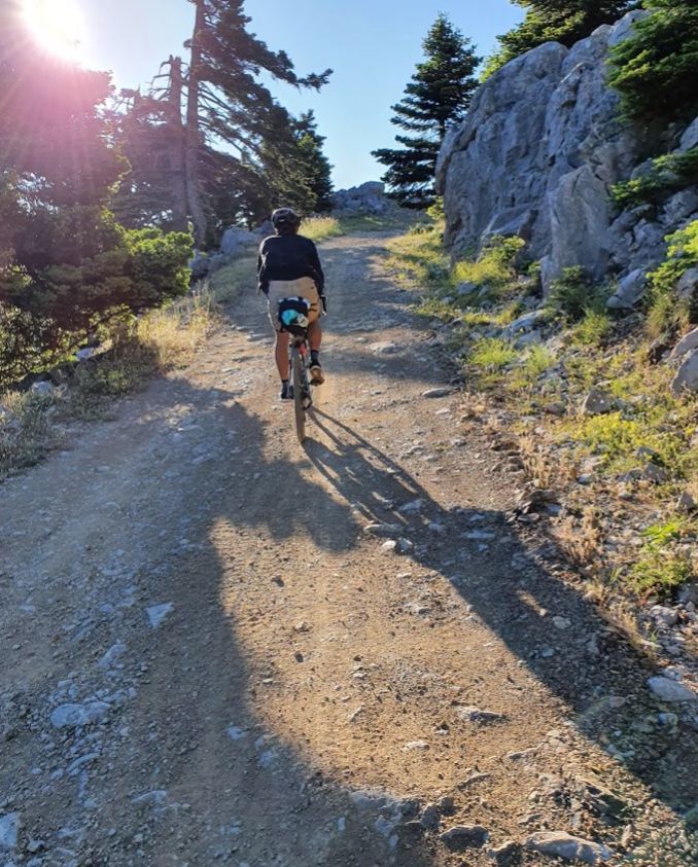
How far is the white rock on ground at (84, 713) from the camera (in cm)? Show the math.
Opposite edges: (50, 716), (109, 711)
Real size ≈ 29.6 cm
Size in the image = √((109 - 50)² + (716 - 711)²) = 59 px
Focal length ≈ 620 px
Depth = focal length × real size / size in the image = 620 × 29.6 / 59 = 311.1 cm
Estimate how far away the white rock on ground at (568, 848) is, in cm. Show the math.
Opposite edges: (527, 837), (612, 856)
Real size ≈ 30.6 cm
Size in the image = √((612 - 527)² + (856 - 837)²) = 87 px
Depth = focal length × real size / size in the image = 620 × 30.6 / 87 = 218.1 cm
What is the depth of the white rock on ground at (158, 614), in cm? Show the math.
Opposite edges: (147, 615), (174, 608)
Real size ≈ 17.4 cm
Size in the image = √((174 - 147)² + (615 - 608)²) = 28 px
Depth = focal length × real size / size in the image = 620 × 17.4 / 28 = 385.3 cm
